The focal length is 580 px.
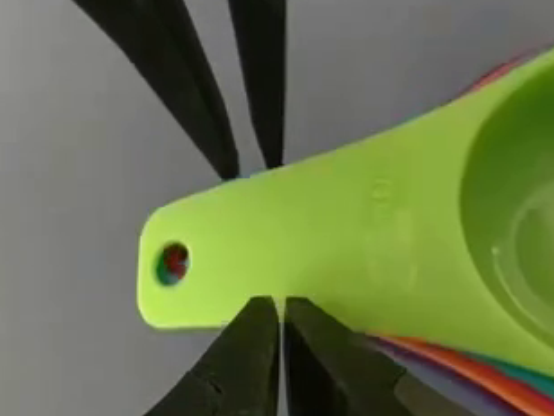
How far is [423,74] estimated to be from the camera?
0.19m

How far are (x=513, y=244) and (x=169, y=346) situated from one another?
103mm

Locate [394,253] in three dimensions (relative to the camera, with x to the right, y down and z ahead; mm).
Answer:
(22, 9, 112)

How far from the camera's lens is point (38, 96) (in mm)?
220

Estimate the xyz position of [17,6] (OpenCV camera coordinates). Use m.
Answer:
(-0.109, -0.085, 0.237)

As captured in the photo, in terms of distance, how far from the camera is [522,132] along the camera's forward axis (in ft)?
0.41

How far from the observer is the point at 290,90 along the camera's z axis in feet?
0.65

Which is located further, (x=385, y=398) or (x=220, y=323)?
(x=220, y=323)

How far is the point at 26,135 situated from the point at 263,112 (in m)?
0.12

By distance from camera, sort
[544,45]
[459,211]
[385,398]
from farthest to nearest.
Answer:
1. [544,45]
2. [459,211]
3. [385,398]

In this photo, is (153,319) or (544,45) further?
(544,45)

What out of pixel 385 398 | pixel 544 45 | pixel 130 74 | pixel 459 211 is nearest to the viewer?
pixel 385 398

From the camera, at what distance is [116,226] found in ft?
0.64

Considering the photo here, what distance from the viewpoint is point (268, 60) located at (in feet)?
0.42

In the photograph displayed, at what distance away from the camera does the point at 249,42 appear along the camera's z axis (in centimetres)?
12.6

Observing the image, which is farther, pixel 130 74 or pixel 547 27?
pixel 130 74

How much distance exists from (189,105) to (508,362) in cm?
8.4

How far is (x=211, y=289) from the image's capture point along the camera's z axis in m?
0.13

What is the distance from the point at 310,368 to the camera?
3.14 inches

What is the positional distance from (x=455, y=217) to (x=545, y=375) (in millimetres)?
32

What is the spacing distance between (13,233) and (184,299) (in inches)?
4.14

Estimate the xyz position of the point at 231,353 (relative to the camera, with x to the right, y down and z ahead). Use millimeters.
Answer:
(-6, 20, 78)

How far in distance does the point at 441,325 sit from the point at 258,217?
0.04m
